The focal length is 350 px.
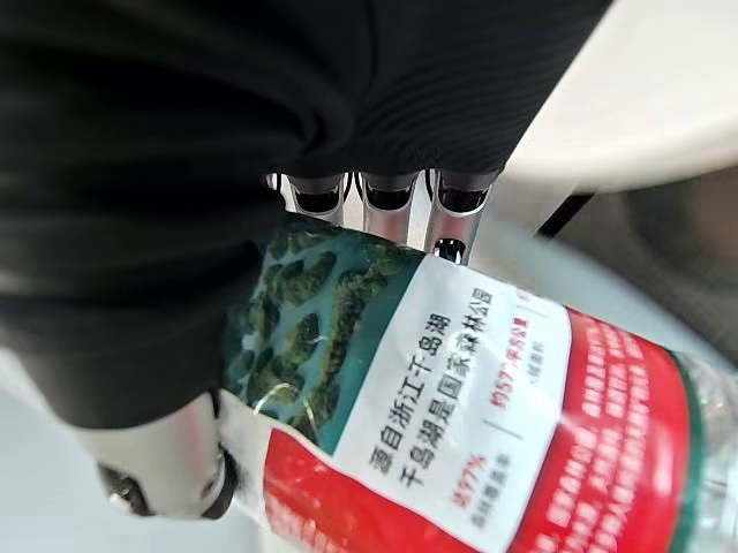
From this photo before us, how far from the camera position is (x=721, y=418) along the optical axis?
66 mm

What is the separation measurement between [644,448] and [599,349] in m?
0.020

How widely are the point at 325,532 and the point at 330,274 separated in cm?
5.5

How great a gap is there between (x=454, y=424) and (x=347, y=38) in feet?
0.218

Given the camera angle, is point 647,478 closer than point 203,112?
No

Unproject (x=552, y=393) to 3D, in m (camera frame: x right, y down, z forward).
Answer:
(0.039, 0.020, 0.070)

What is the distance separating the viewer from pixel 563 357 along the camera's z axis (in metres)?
0.073

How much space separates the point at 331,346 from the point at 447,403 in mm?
27

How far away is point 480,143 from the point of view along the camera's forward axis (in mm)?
75

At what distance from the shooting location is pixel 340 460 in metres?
0.070

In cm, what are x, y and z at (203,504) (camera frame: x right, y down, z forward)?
(-3.4, 4.6, 7.6)

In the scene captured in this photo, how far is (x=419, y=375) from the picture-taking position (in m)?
0.072

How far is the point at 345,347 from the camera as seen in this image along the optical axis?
7.6 cm

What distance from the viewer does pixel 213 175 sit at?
0.047 meters

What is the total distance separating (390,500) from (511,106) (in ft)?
0.255

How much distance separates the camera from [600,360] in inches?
2.90

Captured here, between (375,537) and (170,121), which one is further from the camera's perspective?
(375,537)

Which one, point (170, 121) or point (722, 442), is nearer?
point (170, 121)

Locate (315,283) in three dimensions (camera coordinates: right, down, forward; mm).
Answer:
(-11, -2, 84)

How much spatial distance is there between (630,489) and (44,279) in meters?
0.098

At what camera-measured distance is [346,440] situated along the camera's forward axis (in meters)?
0.070
